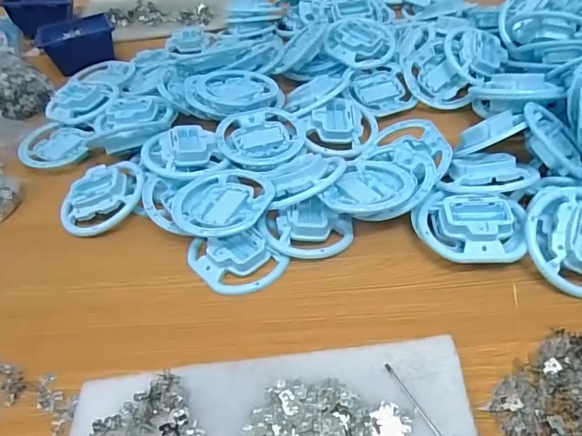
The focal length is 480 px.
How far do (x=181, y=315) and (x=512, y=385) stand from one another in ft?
0.958

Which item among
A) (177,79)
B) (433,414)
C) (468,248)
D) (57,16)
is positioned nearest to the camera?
(433,414)

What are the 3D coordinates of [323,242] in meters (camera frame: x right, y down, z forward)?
(0.033, 0.026, 0.499)

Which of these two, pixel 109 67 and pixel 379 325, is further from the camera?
pixel 109 67

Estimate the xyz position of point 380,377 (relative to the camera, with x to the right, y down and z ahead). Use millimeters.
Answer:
(71, 127, 383)

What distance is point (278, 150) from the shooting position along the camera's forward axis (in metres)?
0.580

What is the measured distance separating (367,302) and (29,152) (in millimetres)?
497

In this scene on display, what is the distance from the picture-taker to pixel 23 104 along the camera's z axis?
727 mm

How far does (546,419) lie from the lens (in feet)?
1.165

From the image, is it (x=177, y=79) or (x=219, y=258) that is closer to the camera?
(x=219, y=258)

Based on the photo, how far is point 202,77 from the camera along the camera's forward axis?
2.189ft

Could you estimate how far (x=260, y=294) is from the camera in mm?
466

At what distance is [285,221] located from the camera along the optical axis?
0.496 metres

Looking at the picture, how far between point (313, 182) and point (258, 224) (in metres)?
0.072

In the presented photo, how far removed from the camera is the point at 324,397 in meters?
0.372

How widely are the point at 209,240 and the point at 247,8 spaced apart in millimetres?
512

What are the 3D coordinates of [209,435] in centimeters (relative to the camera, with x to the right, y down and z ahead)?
(-6.1, 16.3, 36.3)

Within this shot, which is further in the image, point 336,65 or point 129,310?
point 336,65

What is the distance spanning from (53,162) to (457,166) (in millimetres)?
507

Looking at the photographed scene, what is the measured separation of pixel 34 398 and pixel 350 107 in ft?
1.522

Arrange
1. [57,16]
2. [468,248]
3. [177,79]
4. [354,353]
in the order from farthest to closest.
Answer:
[57,16] > [177,79] > [468,248] > [354,353]

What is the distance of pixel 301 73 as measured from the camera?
0.722m

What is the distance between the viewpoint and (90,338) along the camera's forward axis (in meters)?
0.451
